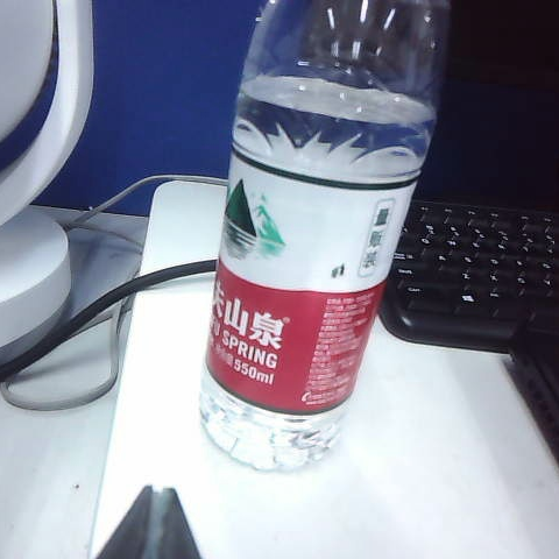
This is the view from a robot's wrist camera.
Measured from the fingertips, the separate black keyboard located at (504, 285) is 288 mm away.
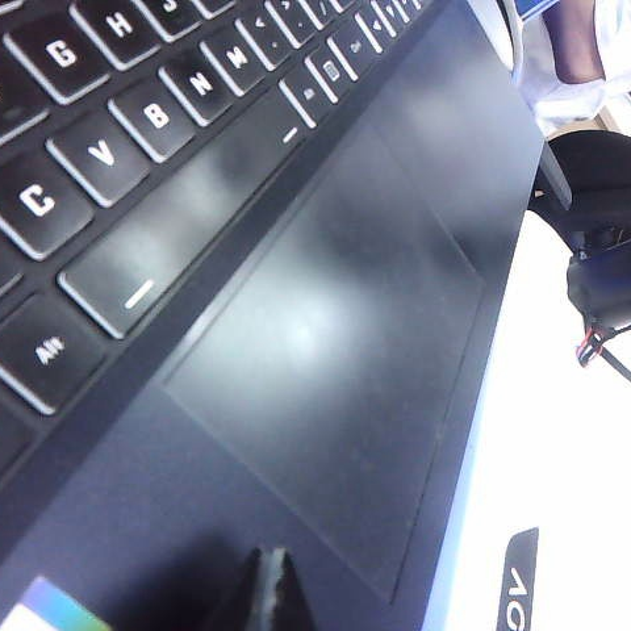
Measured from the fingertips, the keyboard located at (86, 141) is 76 mm away.
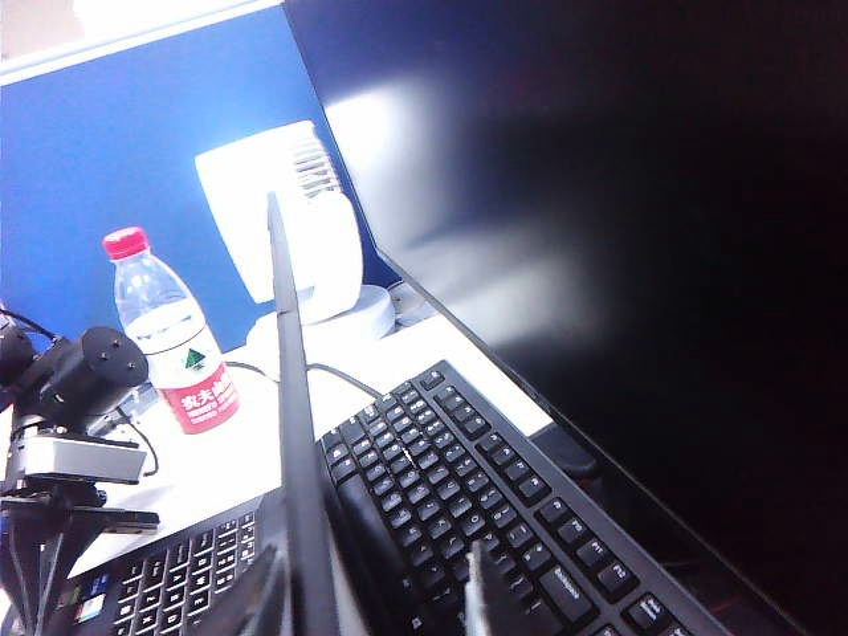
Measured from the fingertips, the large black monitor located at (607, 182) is 116 mm away.
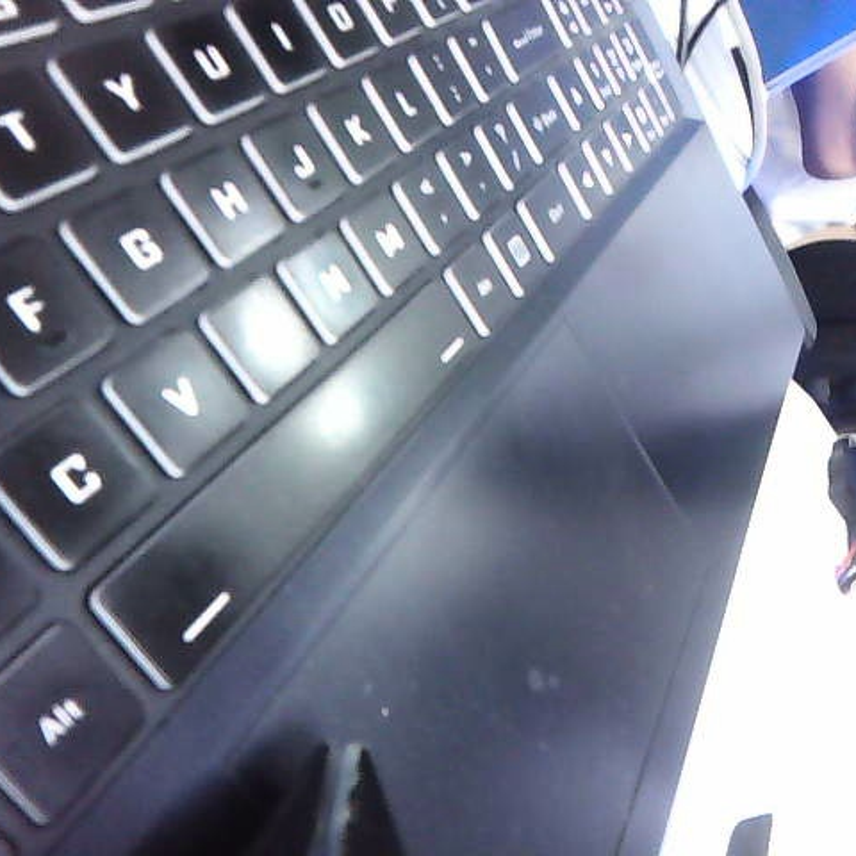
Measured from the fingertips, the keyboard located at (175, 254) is 68 mm away.
